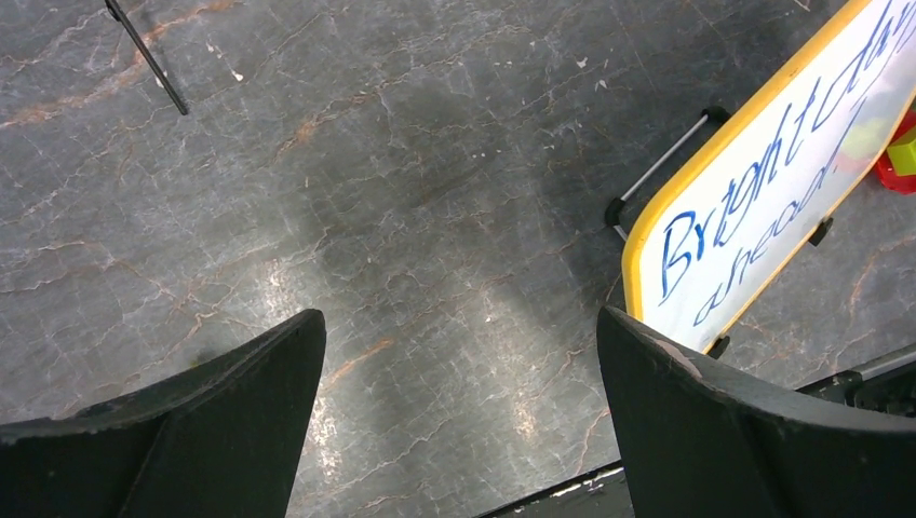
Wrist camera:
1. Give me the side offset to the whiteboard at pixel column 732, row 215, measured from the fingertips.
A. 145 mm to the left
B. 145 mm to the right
B. 145 mm to the right
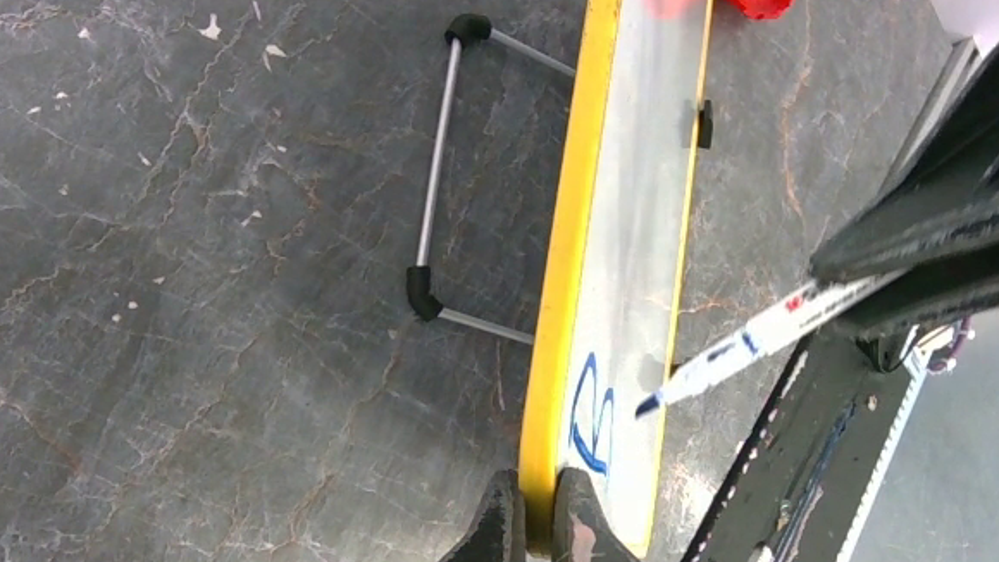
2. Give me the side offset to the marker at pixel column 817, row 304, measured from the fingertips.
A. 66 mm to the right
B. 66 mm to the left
A. 66 mm to the right
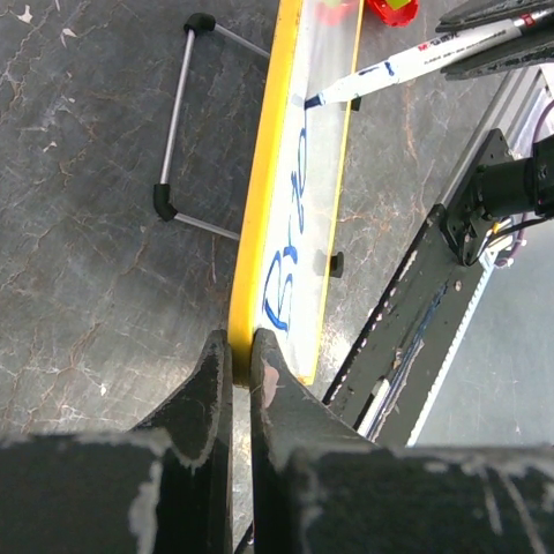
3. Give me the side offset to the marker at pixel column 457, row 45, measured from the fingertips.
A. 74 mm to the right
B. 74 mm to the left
A. 74 mm to the right
